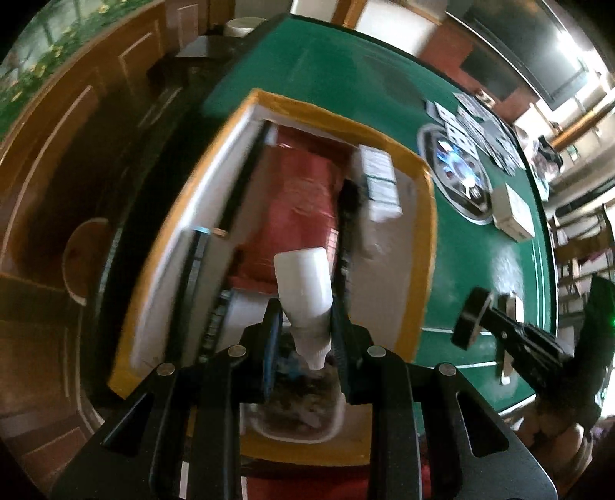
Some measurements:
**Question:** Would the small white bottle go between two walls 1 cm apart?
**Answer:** no

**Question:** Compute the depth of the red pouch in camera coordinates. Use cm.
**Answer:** 20.0 cm

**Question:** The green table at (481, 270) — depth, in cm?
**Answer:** 27.2 cm

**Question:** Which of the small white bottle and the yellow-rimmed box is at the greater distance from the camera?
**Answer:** the yellow-rimmed box

